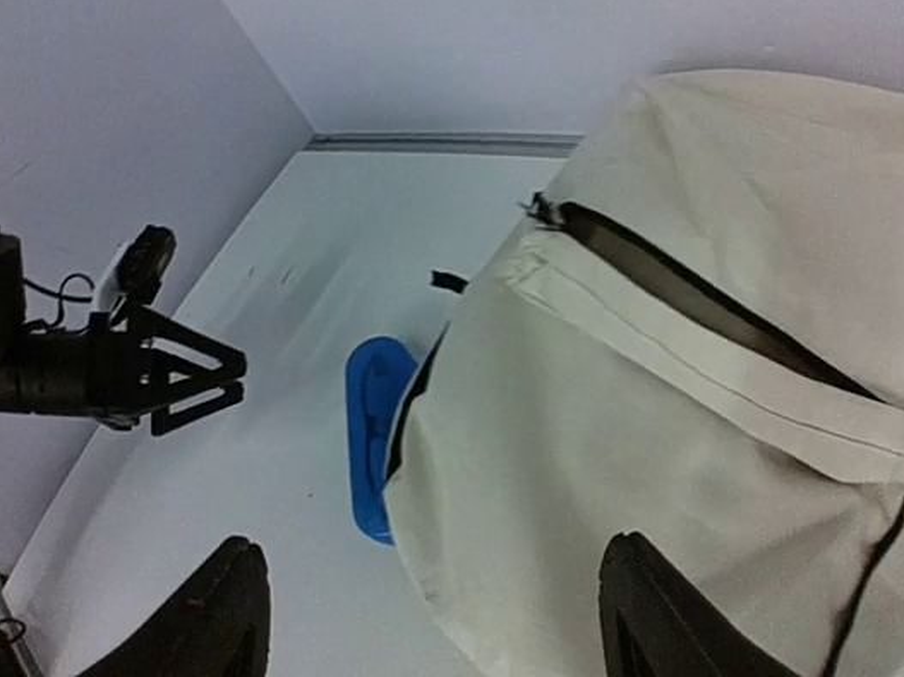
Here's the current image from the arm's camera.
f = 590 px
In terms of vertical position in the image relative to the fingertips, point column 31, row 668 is further down.
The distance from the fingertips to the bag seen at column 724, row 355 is 17.2 centimeters.
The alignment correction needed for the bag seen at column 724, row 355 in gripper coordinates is 11.4 centimeters to the right and 4.4 centimeters down.
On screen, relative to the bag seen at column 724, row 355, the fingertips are lower.
